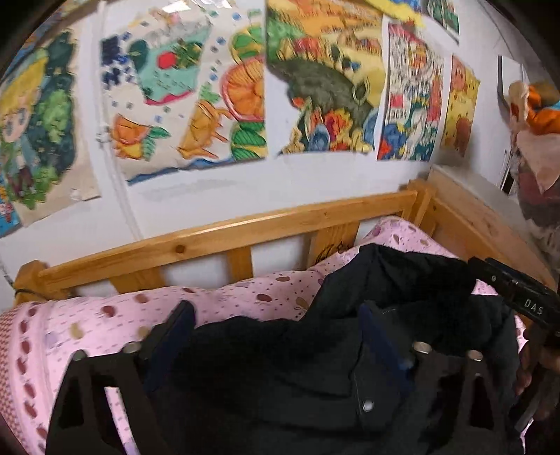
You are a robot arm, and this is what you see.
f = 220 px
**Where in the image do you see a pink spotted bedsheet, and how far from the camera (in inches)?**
(105, 315), 6.6 in

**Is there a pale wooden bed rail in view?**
Yep.

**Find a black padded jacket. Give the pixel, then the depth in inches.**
(287, 378), 6.4 in

